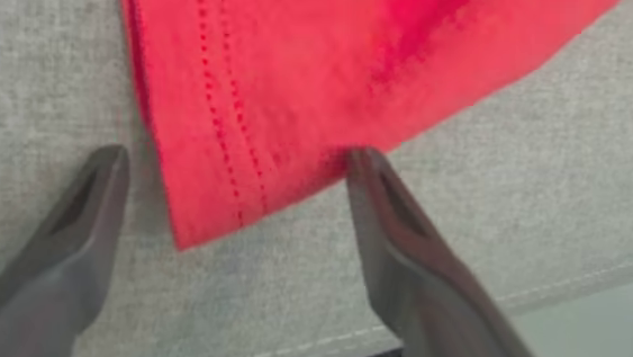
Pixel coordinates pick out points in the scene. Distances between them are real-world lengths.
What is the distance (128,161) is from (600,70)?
157mm

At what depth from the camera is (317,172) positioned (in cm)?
11.4

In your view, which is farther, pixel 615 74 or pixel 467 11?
pixel 615 74

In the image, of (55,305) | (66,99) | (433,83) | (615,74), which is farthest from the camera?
(615,74)

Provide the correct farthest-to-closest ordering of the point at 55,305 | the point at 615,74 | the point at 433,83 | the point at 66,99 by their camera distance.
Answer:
the point at 615,74 → the point at 433,83 → the point at 66,99 → the point at 55,305

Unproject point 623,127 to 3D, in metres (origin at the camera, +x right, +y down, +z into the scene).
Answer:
(0.103, -0.018, 0.204)

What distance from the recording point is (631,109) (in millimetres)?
205

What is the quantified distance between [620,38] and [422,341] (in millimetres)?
158

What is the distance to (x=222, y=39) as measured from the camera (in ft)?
0.335

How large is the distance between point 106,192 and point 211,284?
0.136 ft

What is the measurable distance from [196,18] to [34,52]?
1.18 inches

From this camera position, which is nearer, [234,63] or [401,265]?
[401,265]

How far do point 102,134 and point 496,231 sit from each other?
0.123m

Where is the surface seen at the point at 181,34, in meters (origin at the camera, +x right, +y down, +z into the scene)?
(-0.025, -0.027, 0.098)

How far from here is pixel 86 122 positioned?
0.315ft

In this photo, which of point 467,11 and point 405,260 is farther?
point 467,11

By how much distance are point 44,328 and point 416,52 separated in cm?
9.3

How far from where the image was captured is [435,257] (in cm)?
8.3

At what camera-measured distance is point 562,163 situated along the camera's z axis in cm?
18.8

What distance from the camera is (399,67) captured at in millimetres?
123

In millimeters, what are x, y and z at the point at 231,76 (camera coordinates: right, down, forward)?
(-16, -20, 104)

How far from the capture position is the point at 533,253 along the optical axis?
0.623 feet

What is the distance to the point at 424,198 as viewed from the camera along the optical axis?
153 millimetres
